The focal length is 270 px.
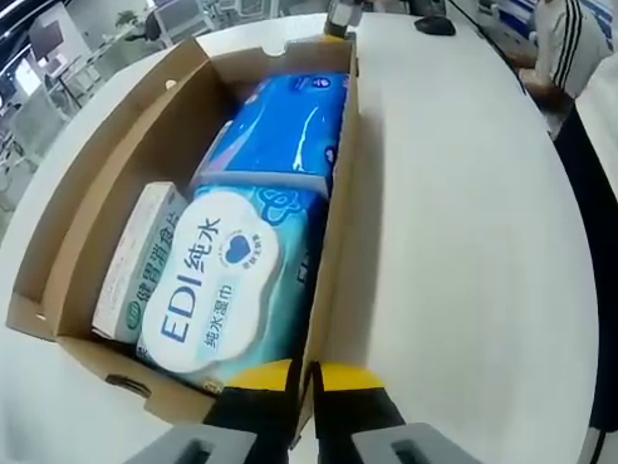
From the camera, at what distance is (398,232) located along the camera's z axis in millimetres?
199

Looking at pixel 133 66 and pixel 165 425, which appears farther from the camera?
pixel 133 66

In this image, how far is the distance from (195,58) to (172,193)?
0.173m

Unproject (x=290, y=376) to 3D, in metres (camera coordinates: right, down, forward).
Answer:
(-0.007, 0.055, 0.090)

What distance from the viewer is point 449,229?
193 millimetres

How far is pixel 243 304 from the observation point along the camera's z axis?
0.125m

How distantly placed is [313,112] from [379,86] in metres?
0.171

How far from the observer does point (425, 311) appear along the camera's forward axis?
0.167m

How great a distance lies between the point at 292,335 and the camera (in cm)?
13.3

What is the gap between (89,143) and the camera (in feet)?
0.755

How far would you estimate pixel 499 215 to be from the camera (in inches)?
7.52

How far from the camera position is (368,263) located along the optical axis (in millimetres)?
191

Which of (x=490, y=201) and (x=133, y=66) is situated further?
(x=133, y=66)

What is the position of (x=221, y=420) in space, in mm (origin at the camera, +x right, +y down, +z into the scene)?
(-26, 57, 62)

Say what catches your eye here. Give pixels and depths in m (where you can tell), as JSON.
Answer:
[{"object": "cardboard shoe box", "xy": [337, 205]}, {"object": "blue soft pack", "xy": [283, 126], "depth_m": 0.185}, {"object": "slim pale carton", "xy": [138, 259], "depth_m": 0.144}, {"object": "broad white table", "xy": [460, 229], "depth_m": 0.192}]

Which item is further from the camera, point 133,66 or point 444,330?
point 133,66

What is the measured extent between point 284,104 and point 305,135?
0.143ft

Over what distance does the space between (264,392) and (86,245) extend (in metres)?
0.144
